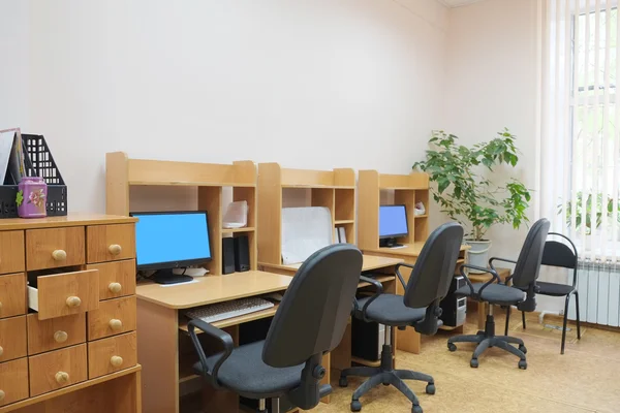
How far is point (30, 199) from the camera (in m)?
1.815
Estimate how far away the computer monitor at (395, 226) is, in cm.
429.9
